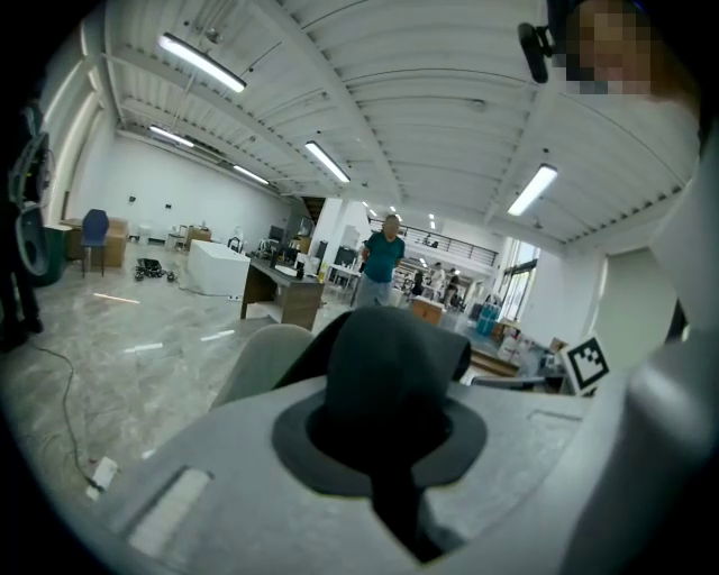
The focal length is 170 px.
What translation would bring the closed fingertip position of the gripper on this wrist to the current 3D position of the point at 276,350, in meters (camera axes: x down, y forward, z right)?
(0.181, 0.422, -0.327)

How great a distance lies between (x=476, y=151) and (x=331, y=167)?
7.672 feet

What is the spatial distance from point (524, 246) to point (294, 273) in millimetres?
7669

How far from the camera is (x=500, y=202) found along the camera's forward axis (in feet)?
7.173

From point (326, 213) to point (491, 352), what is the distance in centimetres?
551.7

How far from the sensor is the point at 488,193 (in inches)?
91.46

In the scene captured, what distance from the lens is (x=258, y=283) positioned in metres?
1.828

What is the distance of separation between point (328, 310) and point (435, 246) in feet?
20.519

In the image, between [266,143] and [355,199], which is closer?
[266,143]

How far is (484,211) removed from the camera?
2.926 m

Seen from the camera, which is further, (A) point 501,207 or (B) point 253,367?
(A) point 501,207

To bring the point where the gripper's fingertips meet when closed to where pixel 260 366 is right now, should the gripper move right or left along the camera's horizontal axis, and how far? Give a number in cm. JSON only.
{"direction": "left", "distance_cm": 36.9}

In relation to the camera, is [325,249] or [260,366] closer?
[260,366]

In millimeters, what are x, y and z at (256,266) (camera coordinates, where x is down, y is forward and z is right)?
(-190, 1614, -1183)

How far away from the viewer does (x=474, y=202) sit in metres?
2.784

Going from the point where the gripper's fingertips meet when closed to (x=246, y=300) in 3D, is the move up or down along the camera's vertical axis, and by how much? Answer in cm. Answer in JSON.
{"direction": "down", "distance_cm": 13.7}

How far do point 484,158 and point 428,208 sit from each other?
6.096 feet

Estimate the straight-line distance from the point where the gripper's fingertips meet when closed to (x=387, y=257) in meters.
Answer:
2.020

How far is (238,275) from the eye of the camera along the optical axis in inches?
86.27

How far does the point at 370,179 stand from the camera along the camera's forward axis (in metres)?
3.419

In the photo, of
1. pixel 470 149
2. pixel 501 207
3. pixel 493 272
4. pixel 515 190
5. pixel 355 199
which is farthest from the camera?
pixel 493 272

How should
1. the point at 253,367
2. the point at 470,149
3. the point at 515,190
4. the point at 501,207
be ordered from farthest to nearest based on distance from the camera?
the point at 501,207
the point at 515,190
the point at 470,149
the point at 253,367

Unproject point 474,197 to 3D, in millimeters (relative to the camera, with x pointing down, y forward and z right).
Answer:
(-1606, 2600, 1959)

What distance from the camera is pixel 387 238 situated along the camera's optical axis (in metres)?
2.055

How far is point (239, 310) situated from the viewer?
1939mm

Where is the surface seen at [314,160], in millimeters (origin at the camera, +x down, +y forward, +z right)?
(-2720, 3113, -1168)

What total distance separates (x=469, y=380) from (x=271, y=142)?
5.225 metres
